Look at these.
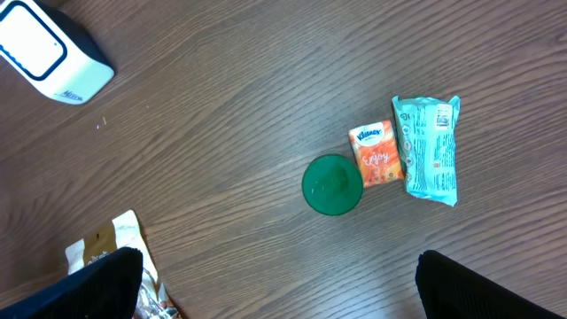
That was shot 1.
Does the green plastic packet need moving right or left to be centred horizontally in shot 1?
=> left
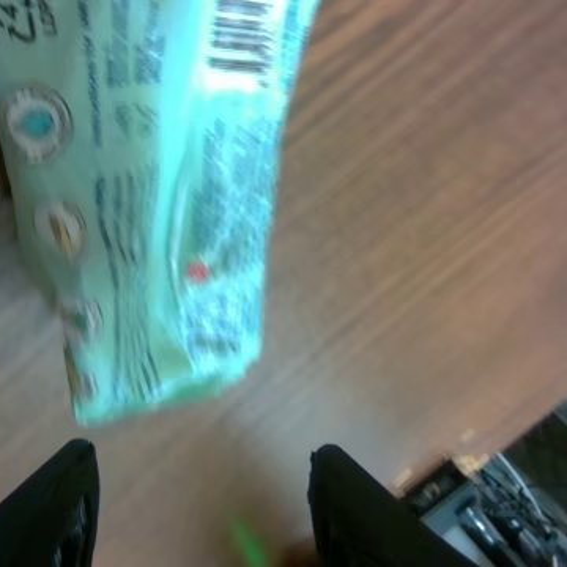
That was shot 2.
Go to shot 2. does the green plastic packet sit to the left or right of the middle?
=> left
